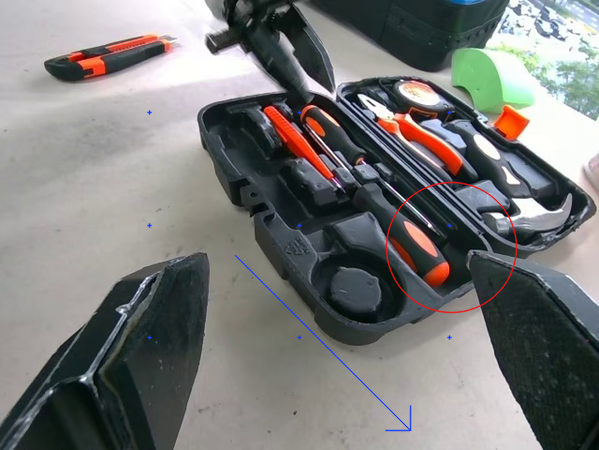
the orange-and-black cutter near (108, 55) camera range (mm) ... 375
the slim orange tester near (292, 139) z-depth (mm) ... 312
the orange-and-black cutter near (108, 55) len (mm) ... 138
